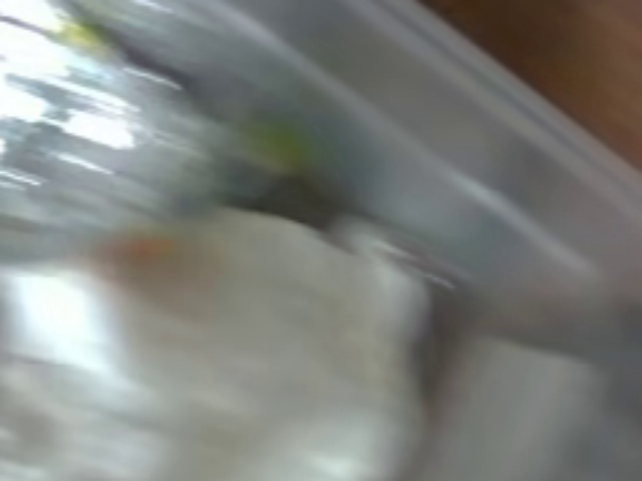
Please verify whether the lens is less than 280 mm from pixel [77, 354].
Yes.
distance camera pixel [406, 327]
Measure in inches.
~9.1 in.
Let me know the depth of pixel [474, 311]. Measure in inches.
~9.2 in.
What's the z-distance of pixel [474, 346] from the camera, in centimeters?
~23.2 cm.
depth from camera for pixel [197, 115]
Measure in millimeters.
~222 mm.
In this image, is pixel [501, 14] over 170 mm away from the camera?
Yes.
